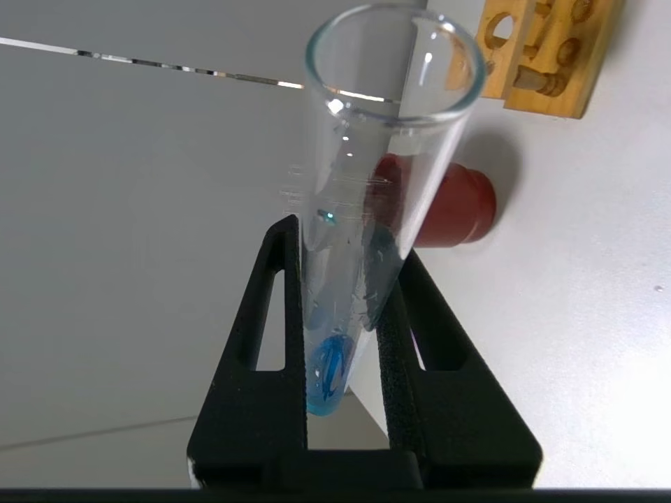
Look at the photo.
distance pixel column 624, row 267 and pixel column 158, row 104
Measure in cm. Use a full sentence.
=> The actual distance between pixel column 624, row 267 and pixel column 158, row 104 is close to 40.3 centimeters.
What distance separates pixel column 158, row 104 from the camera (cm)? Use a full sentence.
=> The distance from the camera to pixel column 158, row 104 comes out to 41.1 centimeters.
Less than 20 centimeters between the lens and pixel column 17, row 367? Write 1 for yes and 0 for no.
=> 0
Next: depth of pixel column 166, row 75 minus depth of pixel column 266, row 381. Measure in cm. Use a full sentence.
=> Relative to pixel column 266, row 381, pixel column 166, row 75 is further back by 32.6 centimeters.
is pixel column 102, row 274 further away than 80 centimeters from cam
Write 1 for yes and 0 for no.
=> 0
